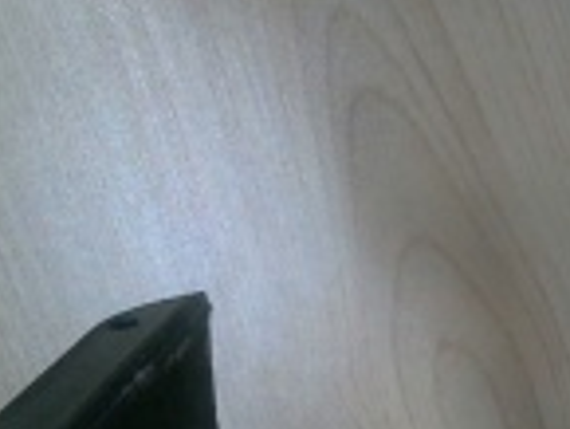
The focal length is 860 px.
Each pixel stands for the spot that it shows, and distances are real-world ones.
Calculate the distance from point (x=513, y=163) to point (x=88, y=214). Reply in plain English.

That's roughly 8.2 cm.

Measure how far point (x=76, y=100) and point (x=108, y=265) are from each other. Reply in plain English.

That's roughly 3.2 cm.

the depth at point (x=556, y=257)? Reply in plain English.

It's about 16.1 cm away.

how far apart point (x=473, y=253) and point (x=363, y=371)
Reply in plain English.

About 3.2 cm apart.

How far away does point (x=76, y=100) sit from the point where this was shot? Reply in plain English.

I'd say 17.4 cm.

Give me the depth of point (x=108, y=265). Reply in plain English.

Close to 17.5 cm.

